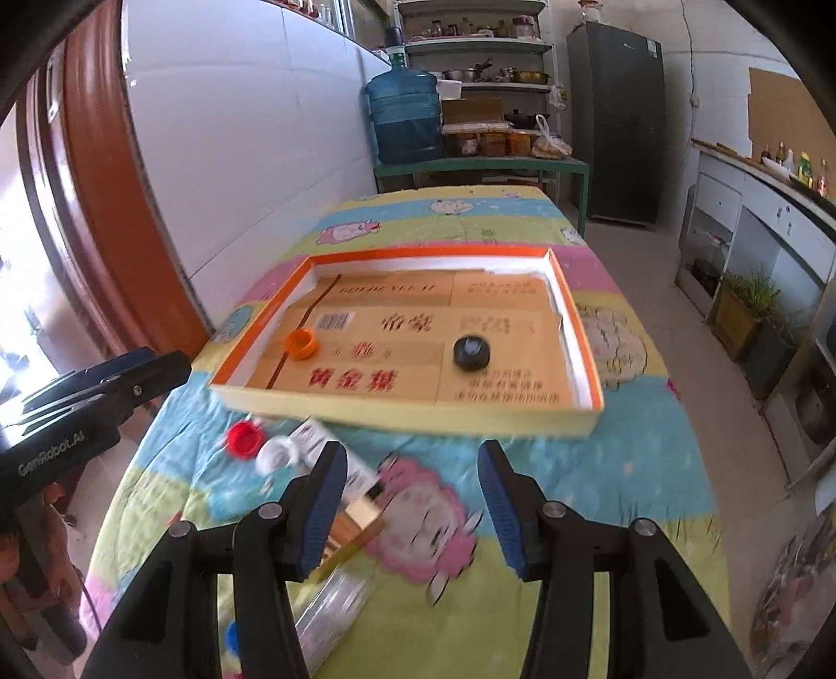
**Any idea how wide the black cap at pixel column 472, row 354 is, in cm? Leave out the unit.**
2.9

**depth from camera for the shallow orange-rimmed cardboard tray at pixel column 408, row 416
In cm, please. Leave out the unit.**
20.2

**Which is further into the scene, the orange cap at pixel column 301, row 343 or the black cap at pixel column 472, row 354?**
orange cap

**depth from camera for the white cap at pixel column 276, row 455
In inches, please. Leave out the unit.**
8.1

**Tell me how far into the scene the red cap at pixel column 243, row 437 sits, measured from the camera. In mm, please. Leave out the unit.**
223

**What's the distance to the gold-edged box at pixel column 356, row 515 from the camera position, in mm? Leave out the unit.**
162

